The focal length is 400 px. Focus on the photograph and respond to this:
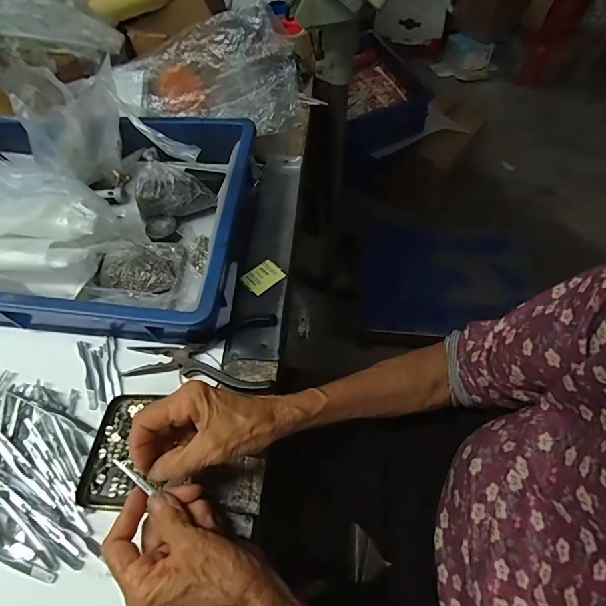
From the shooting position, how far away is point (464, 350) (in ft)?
1.21

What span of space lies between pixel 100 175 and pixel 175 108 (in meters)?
0.17

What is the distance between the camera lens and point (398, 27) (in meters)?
2.33

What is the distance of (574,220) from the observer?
1651mm

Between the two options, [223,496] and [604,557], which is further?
[223,496]

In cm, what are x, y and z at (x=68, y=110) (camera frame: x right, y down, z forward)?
(-28.5, -23.6, 49.7)

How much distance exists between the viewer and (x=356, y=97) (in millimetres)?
1319

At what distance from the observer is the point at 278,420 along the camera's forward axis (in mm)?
319

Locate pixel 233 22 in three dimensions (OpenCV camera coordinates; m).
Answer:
(-0.097, -0.394, 0.556)

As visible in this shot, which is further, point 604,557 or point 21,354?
point 21,354

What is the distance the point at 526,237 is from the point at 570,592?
1.71 metres

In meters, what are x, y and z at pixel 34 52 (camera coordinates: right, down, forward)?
(-0.472, -0.443, 0.716)

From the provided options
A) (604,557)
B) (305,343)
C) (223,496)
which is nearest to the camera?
(604,557)

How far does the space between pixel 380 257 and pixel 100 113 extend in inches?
31.51

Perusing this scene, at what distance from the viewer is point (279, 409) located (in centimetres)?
32.4

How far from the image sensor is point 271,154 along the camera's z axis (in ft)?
2.05

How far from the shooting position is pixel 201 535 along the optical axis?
0.27 meters

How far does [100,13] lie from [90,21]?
0.116ft

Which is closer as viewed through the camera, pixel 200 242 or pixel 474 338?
pixel 474 338

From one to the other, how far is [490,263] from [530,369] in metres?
0.99

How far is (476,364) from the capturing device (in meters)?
0.34

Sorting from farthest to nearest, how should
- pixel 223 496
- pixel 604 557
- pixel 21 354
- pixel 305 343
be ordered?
pixel 305 343 > pixel 21 354 > pixel 223 496 > pixel 604 557

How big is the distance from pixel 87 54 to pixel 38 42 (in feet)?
0.25
